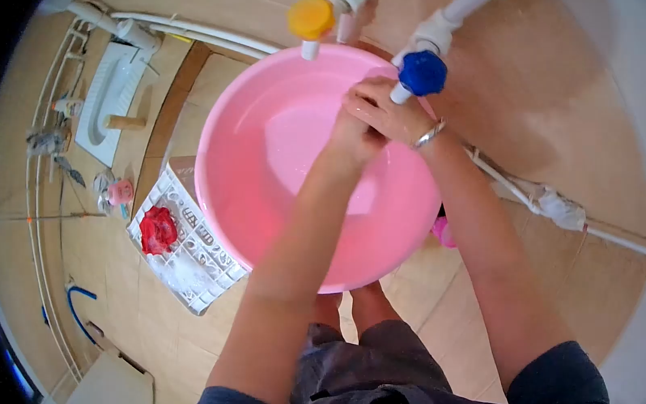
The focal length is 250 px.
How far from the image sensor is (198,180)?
1.179 feet

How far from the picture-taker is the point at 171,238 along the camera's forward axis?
1.666 feet

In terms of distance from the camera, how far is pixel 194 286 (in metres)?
0.557

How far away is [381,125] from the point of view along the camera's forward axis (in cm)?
25.9

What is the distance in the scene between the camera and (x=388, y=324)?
535 millimetres

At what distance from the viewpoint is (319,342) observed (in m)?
0.474

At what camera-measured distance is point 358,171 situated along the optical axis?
0.922 feet

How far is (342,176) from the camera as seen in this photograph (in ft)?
0.885

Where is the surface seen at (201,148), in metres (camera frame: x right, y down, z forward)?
(-0.197, -0.085, 0.360)

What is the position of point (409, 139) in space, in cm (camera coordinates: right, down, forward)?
(9.5, -7.1, 25.9)

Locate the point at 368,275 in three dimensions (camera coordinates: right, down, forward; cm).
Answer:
(7.8, 13.0, 41.9)

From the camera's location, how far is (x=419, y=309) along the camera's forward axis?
115.3 cm
